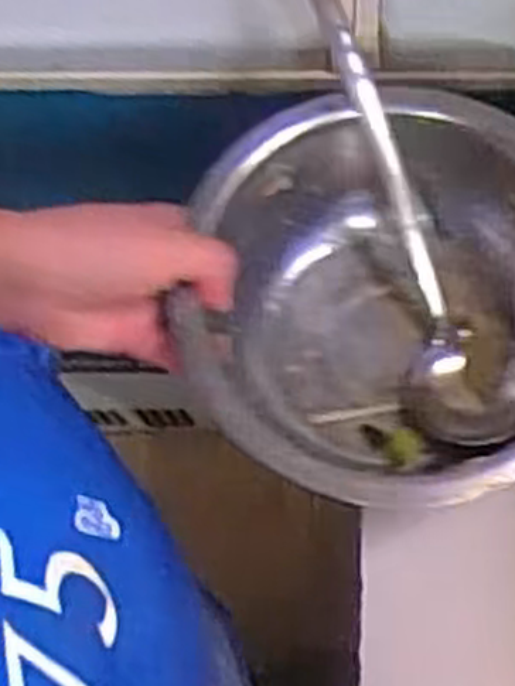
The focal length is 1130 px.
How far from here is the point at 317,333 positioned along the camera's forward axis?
63.8 cm

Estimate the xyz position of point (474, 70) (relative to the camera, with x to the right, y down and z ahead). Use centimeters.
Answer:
(13.3, -16.8, 67.8)

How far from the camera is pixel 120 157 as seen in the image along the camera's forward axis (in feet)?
2.58

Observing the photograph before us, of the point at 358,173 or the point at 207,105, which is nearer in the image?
the point at 358,173

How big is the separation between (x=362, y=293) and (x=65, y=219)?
18.7 cm

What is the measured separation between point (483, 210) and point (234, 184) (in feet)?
0.46

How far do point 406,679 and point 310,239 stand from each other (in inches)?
9.75

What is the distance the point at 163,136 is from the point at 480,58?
0.22 m

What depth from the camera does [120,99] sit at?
750 millimetres

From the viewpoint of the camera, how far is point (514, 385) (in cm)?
58.4

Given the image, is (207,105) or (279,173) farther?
(207,105)

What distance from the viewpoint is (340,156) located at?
616 mm

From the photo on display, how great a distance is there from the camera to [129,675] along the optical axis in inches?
11.18

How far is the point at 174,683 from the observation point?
0.996 ft

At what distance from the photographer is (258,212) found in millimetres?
639

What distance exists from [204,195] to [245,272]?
7.1 centimetres

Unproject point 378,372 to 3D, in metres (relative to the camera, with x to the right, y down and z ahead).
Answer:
(0.069, 0.017, 0.642)

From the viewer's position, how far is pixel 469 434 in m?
0.59

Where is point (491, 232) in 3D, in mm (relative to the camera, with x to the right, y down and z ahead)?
(133, -63, 629)

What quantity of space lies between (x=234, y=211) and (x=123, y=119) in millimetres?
163
